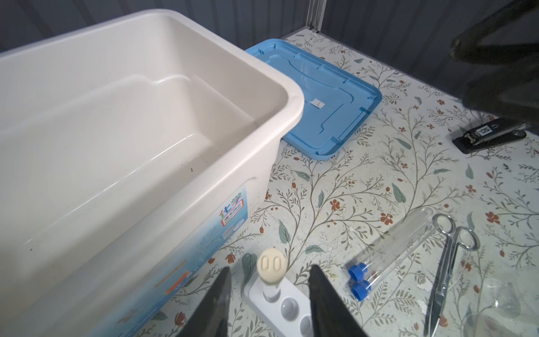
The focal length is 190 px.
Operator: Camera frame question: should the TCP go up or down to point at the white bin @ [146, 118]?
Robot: Up.
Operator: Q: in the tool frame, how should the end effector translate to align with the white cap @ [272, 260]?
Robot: 0.2cm to the right / 0.7cm up.
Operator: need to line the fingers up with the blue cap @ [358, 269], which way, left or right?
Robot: Right.
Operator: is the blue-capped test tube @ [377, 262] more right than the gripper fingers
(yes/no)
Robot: Yes.
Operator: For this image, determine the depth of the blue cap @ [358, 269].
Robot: 23.2cm.
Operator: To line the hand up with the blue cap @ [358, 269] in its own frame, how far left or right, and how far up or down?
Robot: 11.1cm to the right / 12.0cm down.
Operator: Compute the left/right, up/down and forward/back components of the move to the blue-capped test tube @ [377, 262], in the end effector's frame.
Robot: 14.2cm to the right / 12.4cm down / 10.5cm forward.
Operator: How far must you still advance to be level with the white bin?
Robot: 21.8cm.
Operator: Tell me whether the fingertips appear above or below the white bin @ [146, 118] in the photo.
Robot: Below.
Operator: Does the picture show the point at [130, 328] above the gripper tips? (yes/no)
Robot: No.
